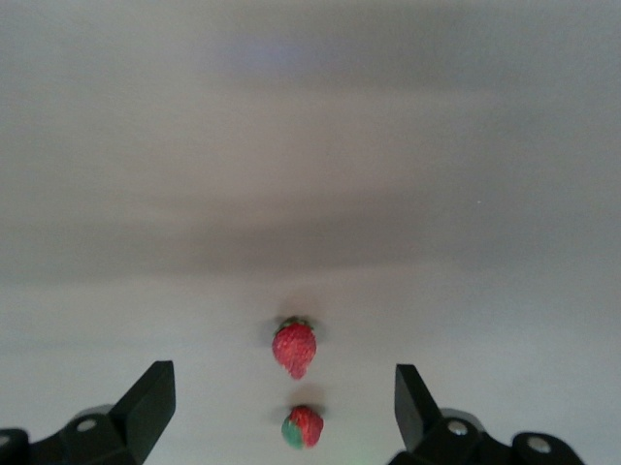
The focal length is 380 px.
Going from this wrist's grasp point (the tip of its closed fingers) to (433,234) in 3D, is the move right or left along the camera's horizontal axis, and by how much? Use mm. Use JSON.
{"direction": "right", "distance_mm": 85}

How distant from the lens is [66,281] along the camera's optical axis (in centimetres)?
23.2

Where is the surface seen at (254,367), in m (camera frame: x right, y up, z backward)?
(-0.046, -0.105, -0.294)

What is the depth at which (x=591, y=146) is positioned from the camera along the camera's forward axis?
8.09 inches

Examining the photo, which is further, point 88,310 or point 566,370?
point 566,370

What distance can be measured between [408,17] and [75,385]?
0.335 metres

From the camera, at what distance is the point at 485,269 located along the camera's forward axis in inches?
9.92

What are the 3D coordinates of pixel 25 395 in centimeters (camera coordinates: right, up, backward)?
(-22.6, -12.7, -29.2)

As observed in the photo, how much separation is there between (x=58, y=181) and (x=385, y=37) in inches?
7.01

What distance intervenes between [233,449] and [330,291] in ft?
0.726

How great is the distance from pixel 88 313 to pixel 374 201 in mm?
200

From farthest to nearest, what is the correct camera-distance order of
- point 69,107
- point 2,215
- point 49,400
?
point 49,400
point 2,215
point 69,107

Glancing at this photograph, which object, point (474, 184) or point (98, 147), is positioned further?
point (474, 184)

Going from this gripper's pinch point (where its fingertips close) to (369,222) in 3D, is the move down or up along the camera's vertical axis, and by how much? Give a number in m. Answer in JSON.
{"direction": "up", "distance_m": 0.067}

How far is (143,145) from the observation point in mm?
187

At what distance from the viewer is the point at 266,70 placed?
171 mm

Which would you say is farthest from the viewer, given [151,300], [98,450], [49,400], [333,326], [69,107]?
[49,400]

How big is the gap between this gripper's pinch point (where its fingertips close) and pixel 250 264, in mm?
87

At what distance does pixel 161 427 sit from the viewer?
0.451 feet

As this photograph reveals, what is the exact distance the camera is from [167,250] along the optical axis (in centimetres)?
22.4

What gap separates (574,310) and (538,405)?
0.131 meters

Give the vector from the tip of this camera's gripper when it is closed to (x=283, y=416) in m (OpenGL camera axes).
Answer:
(-0.015, -0.104, -0.171)

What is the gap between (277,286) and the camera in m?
0.247

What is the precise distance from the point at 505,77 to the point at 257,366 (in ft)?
0.829

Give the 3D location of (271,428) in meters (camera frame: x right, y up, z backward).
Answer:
(-0.039, -0.181, -0.346)

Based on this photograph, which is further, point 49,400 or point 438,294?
point 49,400

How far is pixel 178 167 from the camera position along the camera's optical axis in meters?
0.195
